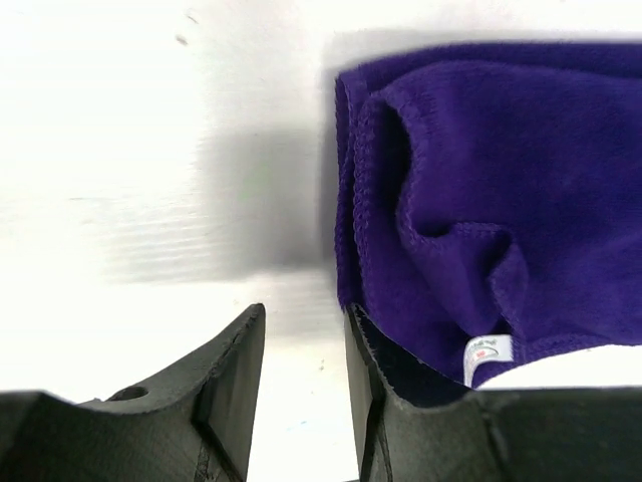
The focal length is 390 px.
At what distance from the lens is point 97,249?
145mm

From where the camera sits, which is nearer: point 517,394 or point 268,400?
point 517,394

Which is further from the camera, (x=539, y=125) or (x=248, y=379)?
(x=539, y=125)

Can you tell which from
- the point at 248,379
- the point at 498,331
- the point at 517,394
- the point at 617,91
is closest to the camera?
the point at 517,394

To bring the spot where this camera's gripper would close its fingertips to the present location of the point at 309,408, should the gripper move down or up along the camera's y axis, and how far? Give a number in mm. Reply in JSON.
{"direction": "down", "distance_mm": 69}

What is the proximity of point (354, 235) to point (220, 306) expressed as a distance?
0.068 meters

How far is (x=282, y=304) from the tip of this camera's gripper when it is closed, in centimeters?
3.0

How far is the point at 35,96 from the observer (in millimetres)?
114

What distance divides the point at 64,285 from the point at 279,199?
9.2cm

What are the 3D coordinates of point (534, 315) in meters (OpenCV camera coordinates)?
(0.094, 0.032, 0.176)

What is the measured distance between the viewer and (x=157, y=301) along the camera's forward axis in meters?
0.163

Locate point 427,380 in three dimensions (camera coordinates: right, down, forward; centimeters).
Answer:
(2.0, 2.7, 7.8)

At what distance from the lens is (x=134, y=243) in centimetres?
14.6

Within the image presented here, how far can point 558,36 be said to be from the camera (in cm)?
12.8

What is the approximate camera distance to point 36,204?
0.433ft

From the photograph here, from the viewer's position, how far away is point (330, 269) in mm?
168

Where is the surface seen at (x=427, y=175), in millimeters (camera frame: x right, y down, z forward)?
(33, -23, 129)

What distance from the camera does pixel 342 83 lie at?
0.394 ft

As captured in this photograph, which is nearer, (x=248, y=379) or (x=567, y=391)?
(x=567, y=391)

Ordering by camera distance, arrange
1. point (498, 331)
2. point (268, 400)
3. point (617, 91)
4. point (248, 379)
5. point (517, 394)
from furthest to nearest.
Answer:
point (268, 400) > point (498, 331) > point (617, 91) > point (248, 379) > point (517, 394)

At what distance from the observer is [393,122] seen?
120 mm

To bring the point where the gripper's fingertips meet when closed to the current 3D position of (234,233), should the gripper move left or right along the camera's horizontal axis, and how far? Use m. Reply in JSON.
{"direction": "left", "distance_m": 0.028}

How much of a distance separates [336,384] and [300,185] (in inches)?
4.82

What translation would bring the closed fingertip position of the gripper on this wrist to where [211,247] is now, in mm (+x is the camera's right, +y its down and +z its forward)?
(-37, -23, 4)

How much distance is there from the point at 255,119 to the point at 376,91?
0.132 ft

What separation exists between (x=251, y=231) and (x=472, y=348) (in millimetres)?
112
